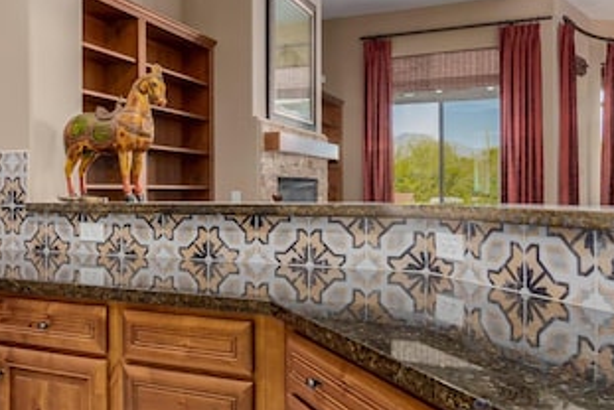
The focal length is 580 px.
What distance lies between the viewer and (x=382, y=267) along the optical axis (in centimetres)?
181

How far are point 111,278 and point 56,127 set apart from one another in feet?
3.27

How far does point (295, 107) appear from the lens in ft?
16.7

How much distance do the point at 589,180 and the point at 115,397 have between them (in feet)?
24.1

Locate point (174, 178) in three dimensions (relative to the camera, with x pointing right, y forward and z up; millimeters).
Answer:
(-1010, 4333, 202)

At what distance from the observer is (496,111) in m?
7.18

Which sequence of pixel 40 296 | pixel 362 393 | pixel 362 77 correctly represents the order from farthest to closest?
pixel 362 77 > pixel 40 296 > pixel 362 393

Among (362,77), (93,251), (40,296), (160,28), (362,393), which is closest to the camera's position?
(362,393)

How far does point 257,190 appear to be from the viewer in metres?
4.23

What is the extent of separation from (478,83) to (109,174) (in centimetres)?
507

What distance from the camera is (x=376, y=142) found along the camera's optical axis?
7483 millimetres

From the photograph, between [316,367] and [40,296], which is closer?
[316,367]

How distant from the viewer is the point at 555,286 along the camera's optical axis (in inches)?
56.7

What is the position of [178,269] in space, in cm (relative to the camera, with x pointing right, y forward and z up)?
(-42, 188, -21)

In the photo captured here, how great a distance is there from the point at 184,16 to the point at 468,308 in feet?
12.5

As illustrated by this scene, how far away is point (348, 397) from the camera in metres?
1.17

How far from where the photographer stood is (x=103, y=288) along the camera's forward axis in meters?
1.58

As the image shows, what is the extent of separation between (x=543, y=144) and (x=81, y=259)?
5.97 m

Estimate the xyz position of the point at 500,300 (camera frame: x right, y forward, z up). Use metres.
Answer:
(0.45, 1.44, -0.23)

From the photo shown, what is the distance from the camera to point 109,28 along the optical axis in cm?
346

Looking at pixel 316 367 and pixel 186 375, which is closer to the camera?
pixel 316 367

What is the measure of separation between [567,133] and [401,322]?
21.7 ft

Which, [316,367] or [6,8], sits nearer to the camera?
[316,367]
